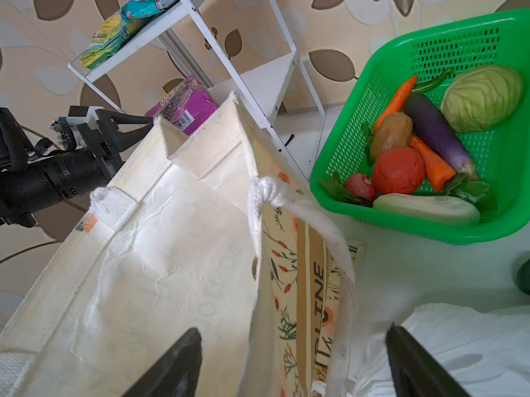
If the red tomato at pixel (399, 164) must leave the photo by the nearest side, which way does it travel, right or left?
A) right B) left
A) right
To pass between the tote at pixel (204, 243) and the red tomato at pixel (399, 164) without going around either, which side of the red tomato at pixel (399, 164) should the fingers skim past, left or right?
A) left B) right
A) left
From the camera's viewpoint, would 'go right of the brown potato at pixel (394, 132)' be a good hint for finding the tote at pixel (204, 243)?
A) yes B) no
B) no
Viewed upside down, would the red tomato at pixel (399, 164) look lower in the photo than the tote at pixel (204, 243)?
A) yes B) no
A) yes
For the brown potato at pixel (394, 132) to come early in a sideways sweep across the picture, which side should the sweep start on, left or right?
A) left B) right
B) right
